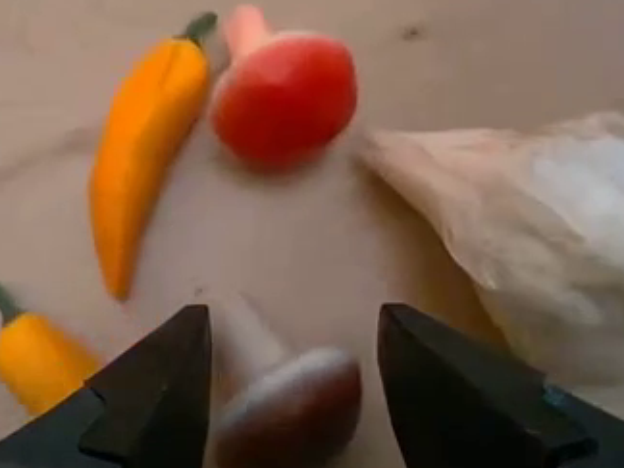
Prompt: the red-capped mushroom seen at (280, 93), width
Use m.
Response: 0.026 m.

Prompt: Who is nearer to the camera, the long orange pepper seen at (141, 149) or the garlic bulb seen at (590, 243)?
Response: The garlic bulb.

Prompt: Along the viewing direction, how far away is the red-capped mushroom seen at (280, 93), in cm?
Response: 11.3 cm.

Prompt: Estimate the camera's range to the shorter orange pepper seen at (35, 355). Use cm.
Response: 10.8 cm.

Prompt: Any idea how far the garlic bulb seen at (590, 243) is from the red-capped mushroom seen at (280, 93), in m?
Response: 0.056 m.

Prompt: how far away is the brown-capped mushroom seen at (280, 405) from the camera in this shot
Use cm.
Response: 10.6 cm.

